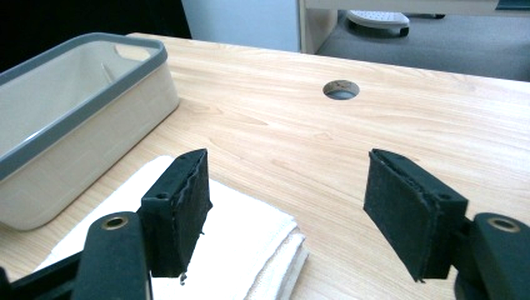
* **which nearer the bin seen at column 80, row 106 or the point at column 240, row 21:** The bin seen at column 80, row 106
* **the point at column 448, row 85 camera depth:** 35 centimeters
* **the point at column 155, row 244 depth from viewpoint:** 7 centimeters
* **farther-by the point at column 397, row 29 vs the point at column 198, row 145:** 135 centimeters
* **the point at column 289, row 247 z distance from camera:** 18 centimeters
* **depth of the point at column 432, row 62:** 139 centimeters
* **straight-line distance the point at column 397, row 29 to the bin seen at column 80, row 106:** 189 centimeters
